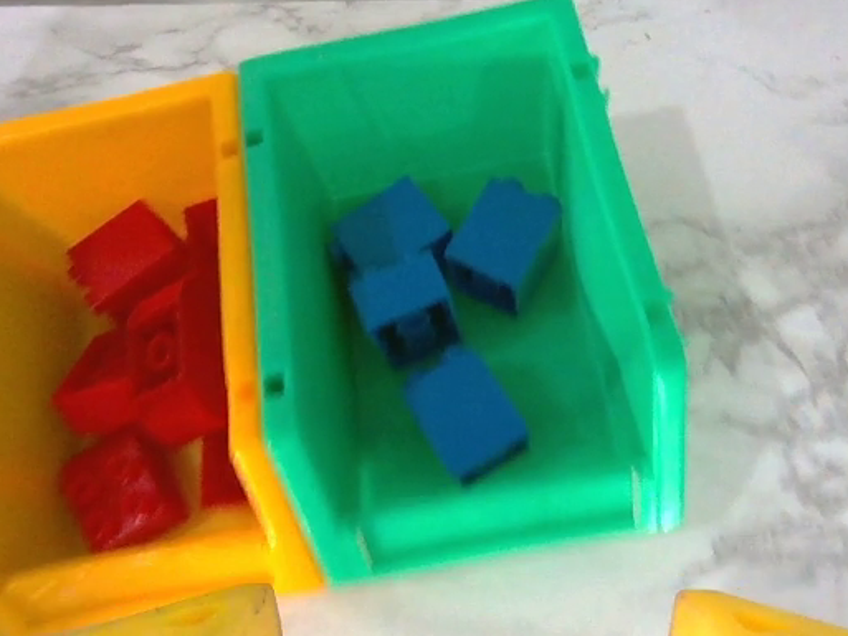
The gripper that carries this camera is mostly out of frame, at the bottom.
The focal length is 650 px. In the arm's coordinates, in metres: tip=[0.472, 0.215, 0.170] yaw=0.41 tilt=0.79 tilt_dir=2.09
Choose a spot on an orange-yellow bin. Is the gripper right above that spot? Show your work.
Orange-yellow bin: pixel (27, 184)
Where the gripper would land: (524, 615)
Gap right in the picture ≈ -0.186 m
Gap up in the picture ≈ 0.156 m
Picture right, in the arm's axes = (cos(yaw), sin(yaw)) = (cos(0.41), sin(0.41)) = (0.917, 0.399)
Picture up, in the arm's axes = (-sin(yaw), cos(yaw)) = (-0.399, 0.917)
Move = gap right · picture right + gap up · picture up = -0.186 · (0.917, 0.399) + 0.156 · (-0.399, 0.917) = (-0.233, 0.069) m
Goal = tip + move = (0.472, 0.215) + (-0.233, 0.069) = (0.239, 0.284) m
Length of the move = √((-0.233)² + 0.069²) = 0.243 m
Lined up (within 0.02 m)? 0.243 ≥ 0.02, so no
